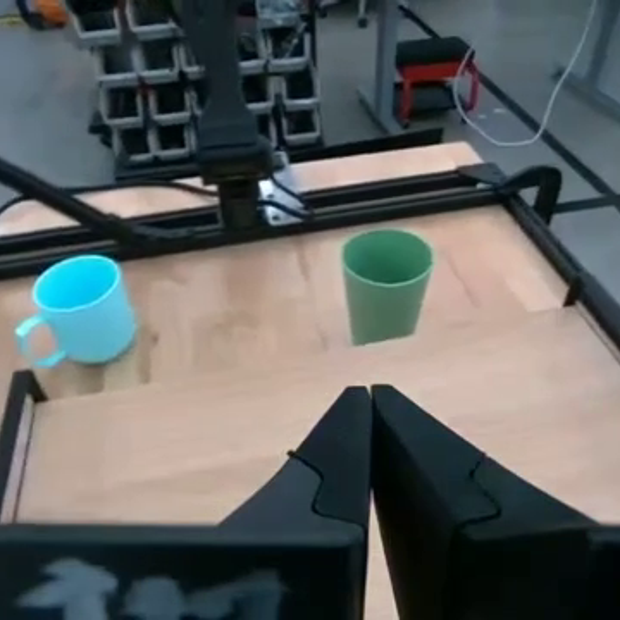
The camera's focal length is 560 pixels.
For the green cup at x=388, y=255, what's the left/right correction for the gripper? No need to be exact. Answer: right: 6 cm
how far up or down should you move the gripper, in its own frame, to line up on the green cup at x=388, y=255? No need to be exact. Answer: down: 8 cm
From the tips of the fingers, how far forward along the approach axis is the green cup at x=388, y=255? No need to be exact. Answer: about 43 cm
